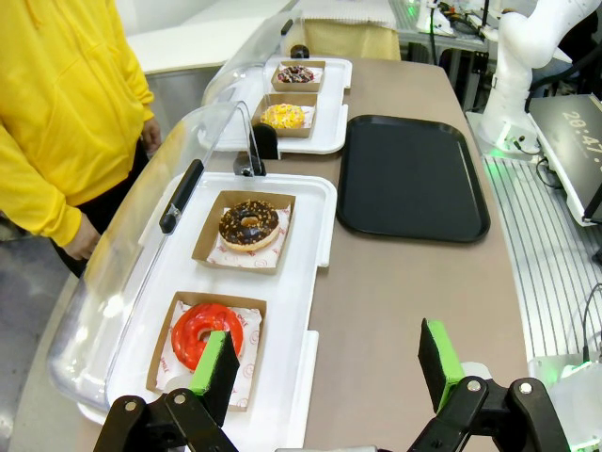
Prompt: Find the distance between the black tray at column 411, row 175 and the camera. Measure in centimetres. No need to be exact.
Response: Depth: 61 centimetres.

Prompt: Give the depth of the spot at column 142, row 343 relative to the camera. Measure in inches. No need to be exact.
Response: 17 inches.

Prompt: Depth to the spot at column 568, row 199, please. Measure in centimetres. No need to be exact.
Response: The camera is 67 centimetres from the spot at column 568, row 199.

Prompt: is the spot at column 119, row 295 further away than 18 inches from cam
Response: no

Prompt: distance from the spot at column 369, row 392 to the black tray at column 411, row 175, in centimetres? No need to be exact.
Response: My estimate is 40 centimetres.

